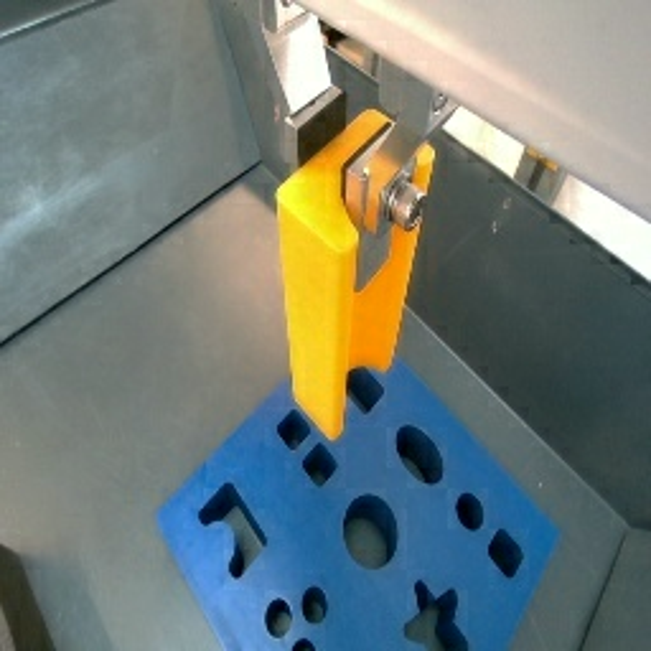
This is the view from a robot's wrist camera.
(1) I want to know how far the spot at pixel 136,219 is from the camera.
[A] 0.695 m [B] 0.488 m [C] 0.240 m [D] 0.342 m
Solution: [B]
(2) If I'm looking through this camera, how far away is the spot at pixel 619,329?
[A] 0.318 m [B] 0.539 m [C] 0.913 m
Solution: [A]
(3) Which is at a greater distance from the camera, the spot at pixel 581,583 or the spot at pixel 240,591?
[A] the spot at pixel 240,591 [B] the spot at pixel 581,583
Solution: [B]
